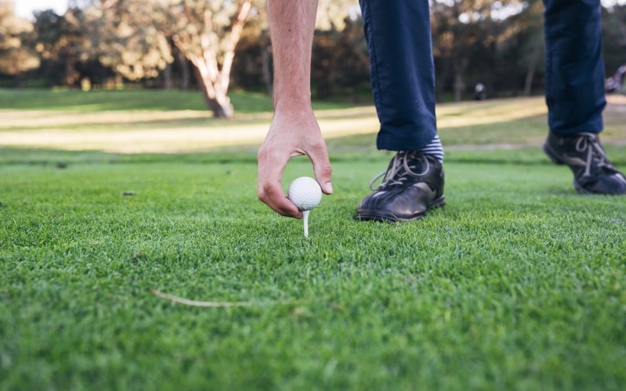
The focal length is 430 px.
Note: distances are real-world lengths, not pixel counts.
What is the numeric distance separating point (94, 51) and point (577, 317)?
24.3 metres

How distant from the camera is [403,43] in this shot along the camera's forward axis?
190cm

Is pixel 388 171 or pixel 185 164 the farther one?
pixel 185 164

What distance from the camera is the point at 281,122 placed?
1.41 meters

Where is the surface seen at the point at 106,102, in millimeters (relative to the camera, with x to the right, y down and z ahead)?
(-13788, -6227, 28984)

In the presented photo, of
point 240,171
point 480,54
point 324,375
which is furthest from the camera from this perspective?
point 480,54

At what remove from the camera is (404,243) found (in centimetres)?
132

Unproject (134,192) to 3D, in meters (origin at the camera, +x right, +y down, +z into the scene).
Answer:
(-1.10, -0.02, 2.68)

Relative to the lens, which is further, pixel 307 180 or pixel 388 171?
pixel 388 171

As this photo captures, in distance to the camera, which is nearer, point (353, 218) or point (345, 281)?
point (345, 281)

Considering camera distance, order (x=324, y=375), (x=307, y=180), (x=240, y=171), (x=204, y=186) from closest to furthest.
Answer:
(x=324, y=375) < (x=307, y=180) < (x=204, y=186) < (x=240, y=171)

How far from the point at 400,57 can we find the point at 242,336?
151 centimetres

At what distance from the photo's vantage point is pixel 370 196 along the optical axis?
181cm

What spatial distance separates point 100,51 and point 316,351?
23729 mm

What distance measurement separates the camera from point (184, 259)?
3.92 feet

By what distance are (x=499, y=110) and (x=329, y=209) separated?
18.8 m

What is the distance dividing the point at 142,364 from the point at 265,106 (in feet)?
92.5

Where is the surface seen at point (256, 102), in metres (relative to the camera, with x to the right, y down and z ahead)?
(-3.88, -6.37, 29.84)

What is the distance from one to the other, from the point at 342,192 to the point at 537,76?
1771 inches

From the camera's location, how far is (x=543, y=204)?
2088 millimetres

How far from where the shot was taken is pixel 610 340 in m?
0.73

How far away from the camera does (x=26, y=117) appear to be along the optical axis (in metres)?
21.2

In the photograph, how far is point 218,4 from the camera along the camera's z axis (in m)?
18.5
